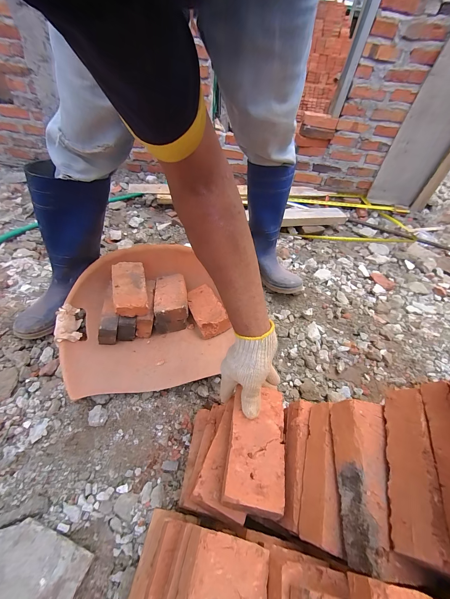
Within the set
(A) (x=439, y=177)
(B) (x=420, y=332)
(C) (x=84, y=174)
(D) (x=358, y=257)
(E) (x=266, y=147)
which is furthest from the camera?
(A) (x=439, y=177)

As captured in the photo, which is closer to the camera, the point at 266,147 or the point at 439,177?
the point at 266,147

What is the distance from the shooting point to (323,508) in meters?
0.275

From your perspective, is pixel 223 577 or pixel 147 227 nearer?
pixel 223 577

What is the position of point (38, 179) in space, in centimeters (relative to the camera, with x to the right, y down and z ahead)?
(-35.5, -22.9, 46.4)

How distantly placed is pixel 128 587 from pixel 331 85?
1.716 meters

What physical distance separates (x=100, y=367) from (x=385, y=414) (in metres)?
0.558

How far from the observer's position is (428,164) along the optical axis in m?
1.267

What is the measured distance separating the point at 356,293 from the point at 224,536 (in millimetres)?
812

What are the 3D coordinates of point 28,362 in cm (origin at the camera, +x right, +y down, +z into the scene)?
(-47.9, 15.4, 59.2)

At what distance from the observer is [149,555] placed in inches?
13.04

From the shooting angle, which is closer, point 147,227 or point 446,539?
point 446,539

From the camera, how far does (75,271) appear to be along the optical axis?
2.057 feet

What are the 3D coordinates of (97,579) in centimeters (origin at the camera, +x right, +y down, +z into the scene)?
(-19.1, 42.0, 36.4)

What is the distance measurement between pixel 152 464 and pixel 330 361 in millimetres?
493

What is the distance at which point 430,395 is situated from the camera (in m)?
0.277

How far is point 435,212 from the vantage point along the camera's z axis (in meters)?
1.626

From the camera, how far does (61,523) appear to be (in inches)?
15.61

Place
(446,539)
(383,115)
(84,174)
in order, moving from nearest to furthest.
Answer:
1. (446,539)
2. (84,174)
3. (383,115)

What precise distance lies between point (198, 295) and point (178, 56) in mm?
543

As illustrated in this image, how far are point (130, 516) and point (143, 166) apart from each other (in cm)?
152.1

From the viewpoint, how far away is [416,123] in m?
1.177

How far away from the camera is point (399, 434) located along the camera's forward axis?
0.275m
